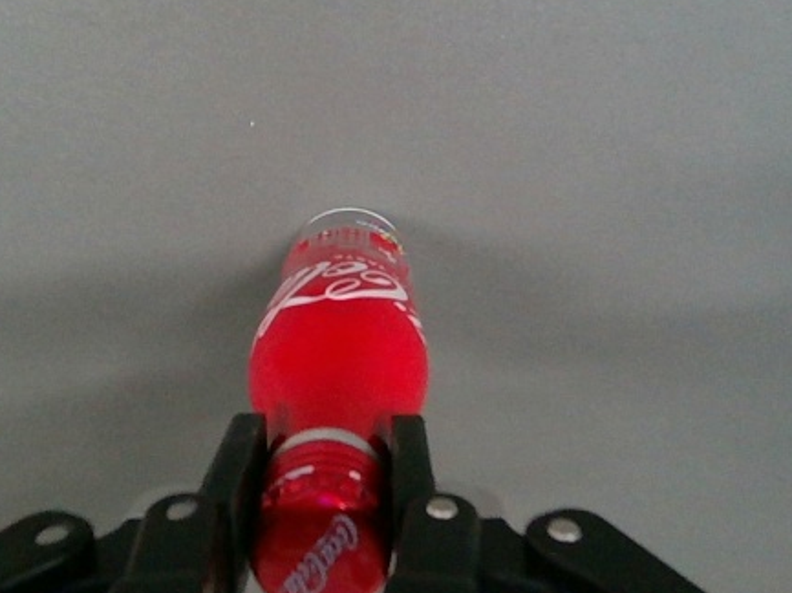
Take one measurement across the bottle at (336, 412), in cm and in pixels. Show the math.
Real size ≈ 3.7 cm
Edge pixels: (260, 412), (417, 412)
Size in the image = 417 - 260 = 157 px
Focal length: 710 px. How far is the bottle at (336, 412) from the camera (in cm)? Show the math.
Depth = focal length × real size / size in the image = 710 × 3.7 / 157 = 16.7 cm
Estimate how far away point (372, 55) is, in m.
0.285
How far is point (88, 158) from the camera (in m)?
0.289
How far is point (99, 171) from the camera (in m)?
0.290
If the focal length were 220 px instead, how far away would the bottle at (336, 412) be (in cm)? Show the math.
Depth = focal length × real size / size in the image = 220 × 3.7 / 157 = 5.2 cm
